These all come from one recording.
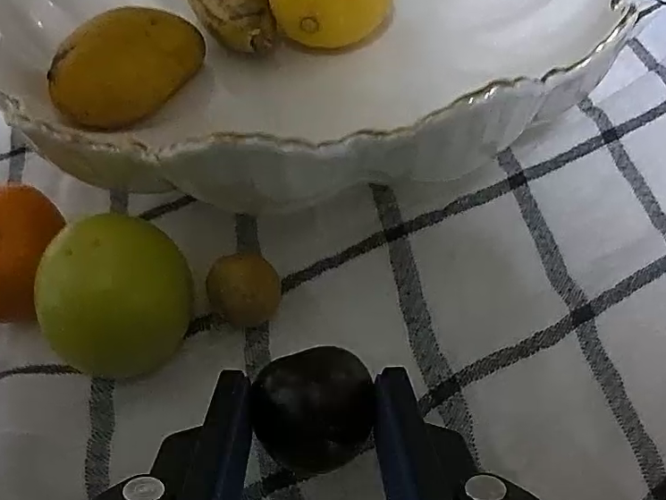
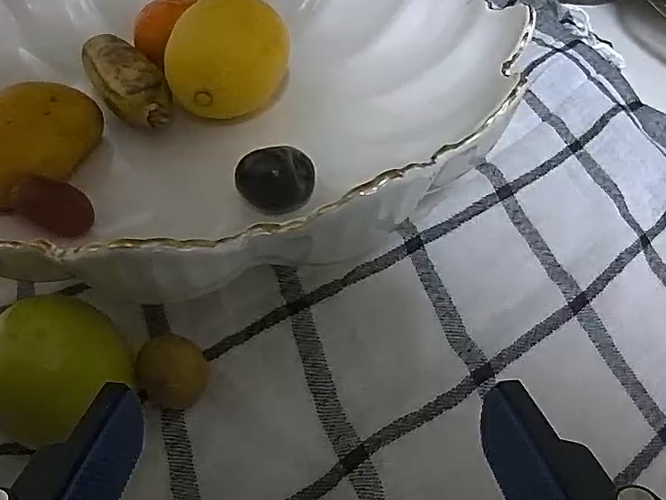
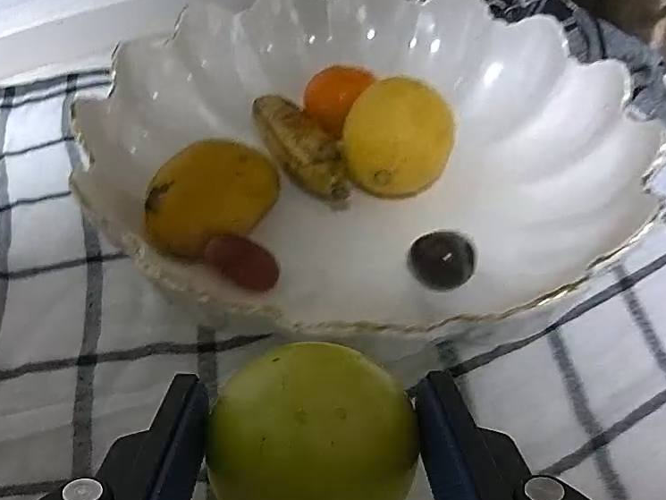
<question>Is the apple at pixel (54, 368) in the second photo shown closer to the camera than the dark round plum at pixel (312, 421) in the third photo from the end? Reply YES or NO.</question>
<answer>NO</answer>
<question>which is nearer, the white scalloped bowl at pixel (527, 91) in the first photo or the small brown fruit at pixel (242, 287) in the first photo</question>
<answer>white scalloped bowl</answer>
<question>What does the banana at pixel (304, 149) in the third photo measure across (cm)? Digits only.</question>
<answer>3.0</answer>
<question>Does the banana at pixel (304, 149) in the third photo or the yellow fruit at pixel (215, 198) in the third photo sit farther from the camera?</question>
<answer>banana</answer>
